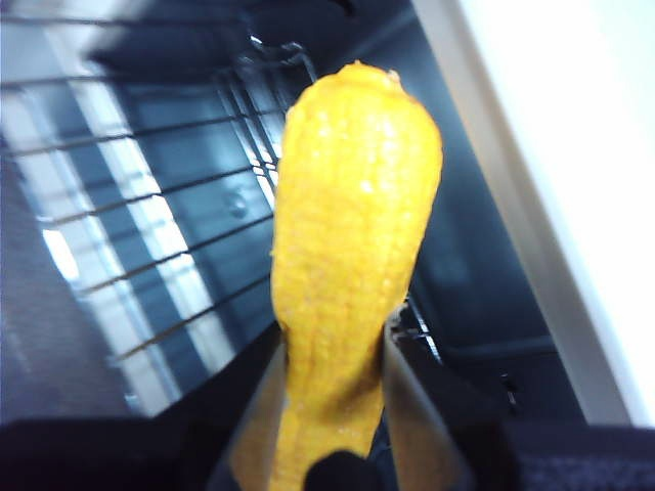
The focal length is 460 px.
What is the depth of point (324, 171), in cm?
11.5
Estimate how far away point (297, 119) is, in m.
0.118
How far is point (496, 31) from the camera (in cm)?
11.1
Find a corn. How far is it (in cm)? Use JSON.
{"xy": [360, 166], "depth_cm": 11.3}
